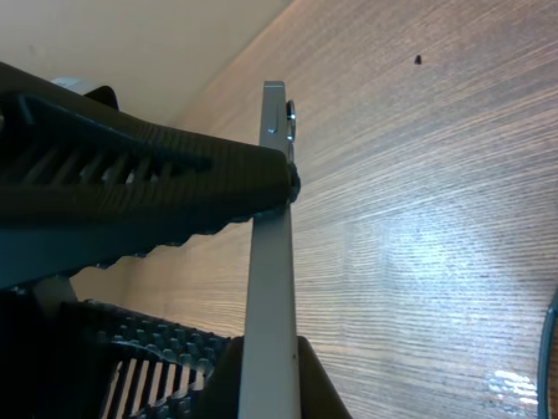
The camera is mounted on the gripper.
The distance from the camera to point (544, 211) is 192 mm.
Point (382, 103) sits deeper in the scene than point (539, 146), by 102 mm.
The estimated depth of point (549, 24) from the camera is 211 mm.
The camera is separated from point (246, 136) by 486 mm.
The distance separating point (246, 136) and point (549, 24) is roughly 329 mm.
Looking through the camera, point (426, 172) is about 254 mm away.
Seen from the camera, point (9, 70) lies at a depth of 84 mm.
